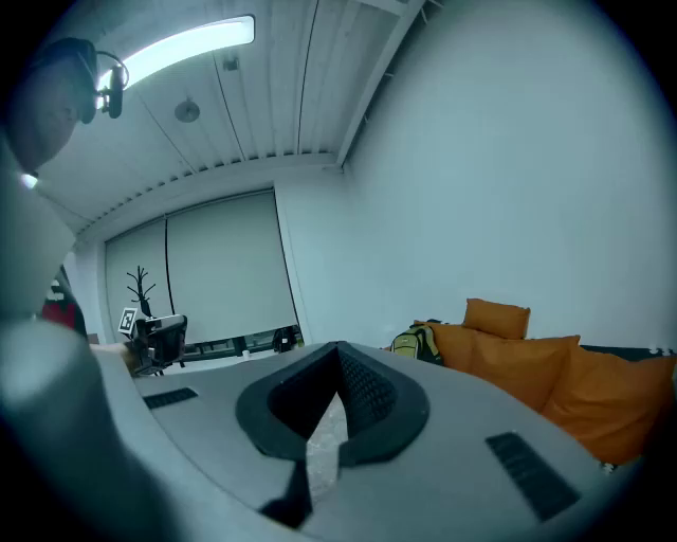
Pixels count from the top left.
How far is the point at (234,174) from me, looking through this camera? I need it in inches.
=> Roughly 60.1 in from the viewpoint.
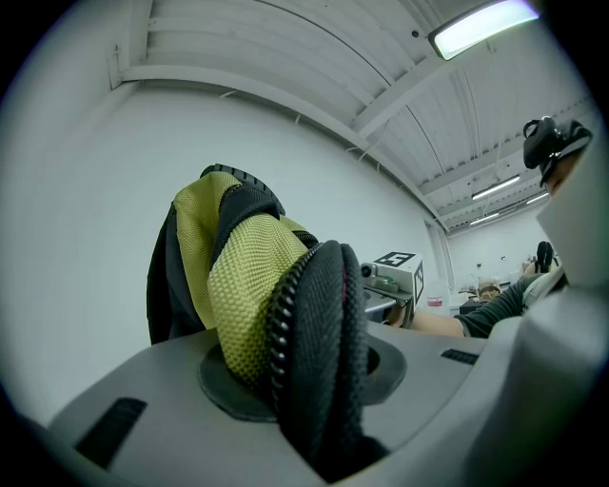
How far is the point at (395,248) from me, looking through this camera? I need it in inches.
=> Roughly 41.9 in from the viewpoint.
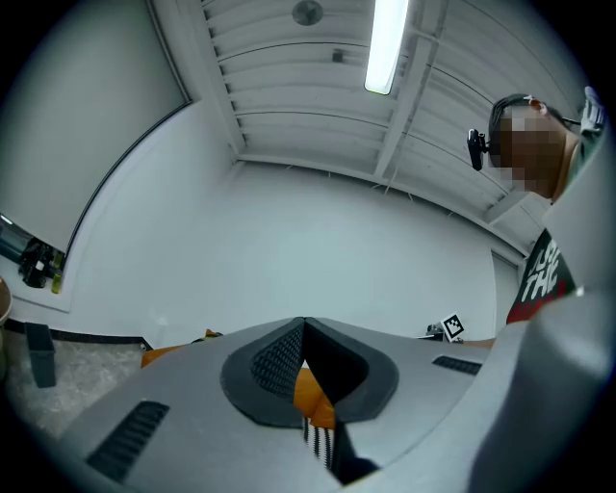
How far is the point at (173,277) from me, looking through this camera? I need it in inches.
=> Roughly 45.4 in from the viewpoint.
